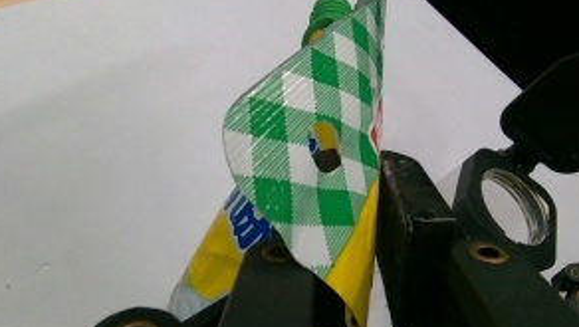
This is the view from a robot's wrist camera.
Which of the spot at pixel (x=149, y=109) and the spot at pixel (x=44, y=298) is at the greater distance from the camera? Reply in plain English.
The spot at pixel (x=149, y=109) is more distant.
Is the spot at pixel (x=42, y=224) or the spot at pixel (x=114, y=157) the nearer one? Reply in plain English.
The spot at pixel (x=42, y=224) is closest.
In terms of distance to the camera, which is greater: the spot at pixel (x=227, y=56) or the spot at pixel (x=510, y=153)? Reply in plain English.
The spot at pixel (x=227, y=56), by depth.
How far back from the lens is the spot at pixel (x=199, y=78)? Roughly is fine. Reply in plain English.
Estimated at 33 cm.
